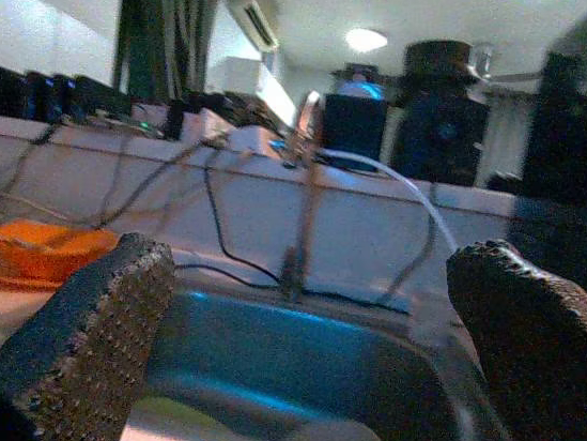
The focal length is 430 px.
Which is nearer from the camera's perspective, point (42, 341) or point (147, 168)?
point (42, 341)

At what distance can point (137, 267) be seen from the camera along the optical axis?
8.2cm

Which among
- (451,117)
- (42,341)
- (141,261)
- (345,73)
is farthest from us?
(345,73)

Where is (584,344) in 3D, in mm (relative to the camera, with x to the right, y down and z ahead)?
(43, 18, 65)

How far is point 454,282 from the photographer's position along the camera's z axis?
0.101 meters

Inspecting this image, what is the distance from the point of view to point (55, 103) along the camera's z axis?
2.833ft

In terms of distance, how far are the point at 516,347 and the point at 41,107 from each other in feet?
3.357

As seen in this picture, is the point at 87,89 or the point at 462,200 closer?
the point at 462,200

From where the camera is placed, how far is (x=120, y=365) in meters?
0.073

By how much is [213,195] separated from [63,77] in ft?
1.393

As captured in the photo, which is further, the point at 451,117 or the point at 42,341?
the point at 451,117

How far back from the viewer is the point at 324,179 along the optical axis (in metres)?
0.708

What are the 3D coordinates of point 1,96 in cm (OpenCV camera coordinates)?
(-61.6, -26.1, 88.4)

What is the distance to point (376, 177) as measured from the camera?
2.291 ft

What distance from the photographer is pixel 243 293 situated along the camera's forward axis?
710 millimetres

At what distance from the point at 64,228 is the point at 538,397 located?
780mm

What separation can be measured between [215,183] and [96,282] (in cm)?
69.5

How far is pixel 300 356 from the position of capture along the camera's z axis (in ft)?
2.170

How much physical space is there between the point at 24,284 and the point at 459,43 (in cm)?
83.6

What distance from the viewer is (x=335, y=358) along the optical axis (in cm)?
64.9

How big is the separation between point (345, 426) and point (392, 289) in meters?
0.254

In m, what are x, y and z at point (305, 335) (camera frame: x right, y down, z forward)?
(0.018, 0.176, 0.661)

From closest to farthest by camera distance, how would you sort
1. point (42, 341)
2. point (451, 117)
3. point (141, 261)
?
1. point (42, 341)
2. point (141, 261)
3. point (451, 117)
